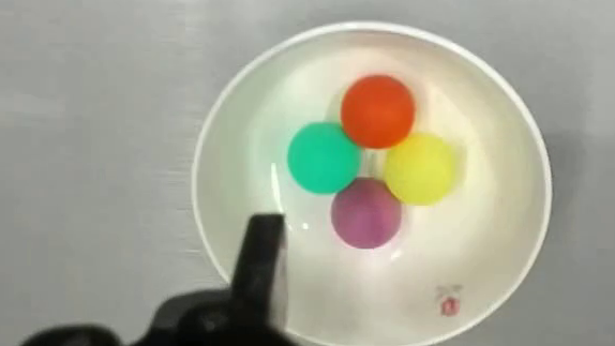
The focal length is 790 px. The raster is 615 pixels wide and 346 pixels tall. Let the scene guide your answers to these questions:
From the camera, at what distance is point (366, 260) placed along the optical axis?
459 millimetres

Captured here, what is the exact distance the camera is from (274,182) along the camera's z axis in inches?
17.72

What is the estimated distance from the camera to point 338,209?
43.1cm

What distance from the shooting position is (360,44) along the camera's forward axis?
0.399 m

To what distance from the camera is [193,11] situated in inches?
17.33

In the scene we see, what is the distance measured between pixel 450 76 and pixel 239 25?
12.4 centimetres

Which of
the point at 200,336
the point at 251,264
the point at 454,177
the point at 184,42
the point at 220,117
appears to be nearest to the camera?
the point at 200,336

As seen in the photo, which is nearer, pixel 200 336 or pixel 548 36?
pixel 200 336

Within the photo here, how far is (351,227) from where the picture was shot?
1.404ft

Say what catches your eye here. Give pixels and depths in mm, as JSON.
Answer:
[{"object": "red ball", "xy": [378, 111], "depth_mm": 401}, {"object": "purple ball", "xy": [366, 213], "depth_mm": 425}, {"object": "green ball", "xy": [324, 159], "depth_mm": 415}, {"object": "yellow ball", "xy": [420, 169], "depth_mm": 411}]

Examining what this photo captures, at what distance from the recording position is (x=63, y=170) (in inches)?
19.16

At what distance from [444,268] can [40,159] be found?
0.251 meters

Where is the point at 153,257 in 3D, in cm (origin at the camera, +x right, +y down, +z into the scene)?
(-9.7, 5.3, 50.5)

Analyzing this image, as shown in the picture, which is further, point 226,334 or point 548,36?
point 548,36

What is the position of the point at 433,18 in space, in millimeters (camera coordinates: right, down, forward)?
(69, -85, 425)

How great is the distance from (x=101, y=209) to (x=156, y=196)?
37 millimetres

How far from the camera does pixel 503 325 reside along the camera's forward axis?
0.494 meters

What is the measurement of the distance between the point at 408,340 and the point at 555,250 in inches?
4.63
